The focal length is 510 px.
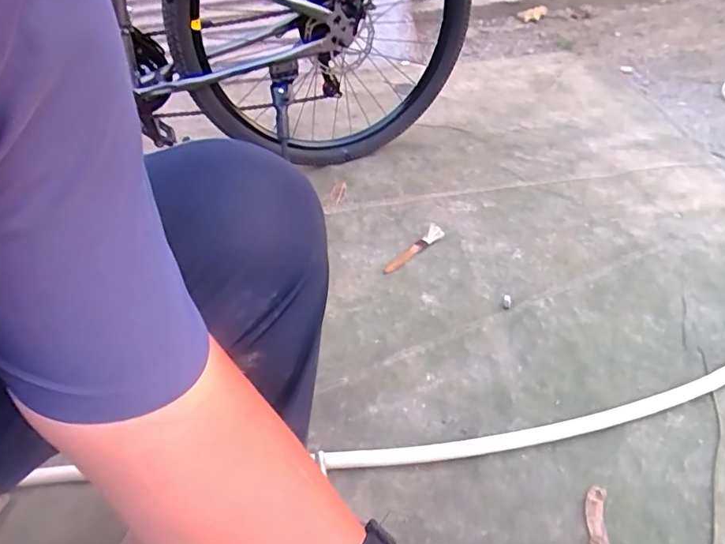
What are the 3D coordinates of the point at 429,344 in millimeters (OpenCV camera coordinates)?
(109, 118, 805)

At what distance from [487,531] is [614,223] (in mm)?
661

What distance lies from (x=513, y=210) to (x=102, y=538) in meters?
0.90

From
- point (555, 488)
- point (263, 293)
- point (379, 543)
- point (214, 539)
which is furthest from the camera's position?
point (555, 488)

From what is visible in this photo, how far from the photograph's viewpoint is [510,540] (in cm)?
56.7

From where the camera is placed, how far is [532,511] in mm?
586

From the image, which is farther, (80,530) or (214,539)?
(80,530)

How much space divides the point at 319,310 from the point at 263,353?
58 millimetres

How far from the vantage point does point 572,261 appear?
91.2 centimetres

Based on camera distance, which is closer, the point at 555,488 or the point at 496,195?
the point at 555,488

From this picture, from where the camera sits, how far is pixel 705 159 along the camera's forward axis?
3.629ft

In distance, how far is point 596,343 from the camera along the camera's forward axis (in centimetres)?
75.7

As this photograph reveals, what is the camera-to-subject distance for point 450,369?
0.77m

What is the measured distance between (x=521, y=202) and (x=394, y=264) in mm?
328

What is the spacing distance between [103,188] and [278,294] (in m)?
0.17

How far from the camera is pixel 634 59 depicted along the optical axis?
64.85 inches

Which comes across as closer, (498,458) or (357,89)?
(498,458)

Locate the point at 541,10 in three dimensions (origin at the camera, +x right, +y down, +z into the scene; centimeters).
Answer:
(68.0, -98.3, 193.5)

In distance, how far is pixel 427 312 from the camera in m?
0.86

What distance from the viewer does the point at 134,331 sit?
0.767ft

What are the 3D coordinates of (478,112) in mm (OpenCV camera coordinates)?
(327, -443, 1424)

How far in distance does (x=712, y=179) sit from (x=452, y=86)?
763 millimetres

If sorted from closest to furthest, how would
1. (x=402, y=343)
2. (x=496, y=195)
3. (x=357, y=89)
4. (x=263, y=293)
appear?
(x=263, y=293) < (x=402, y=343) < (x=496, y=195) < (x=357, y=89)
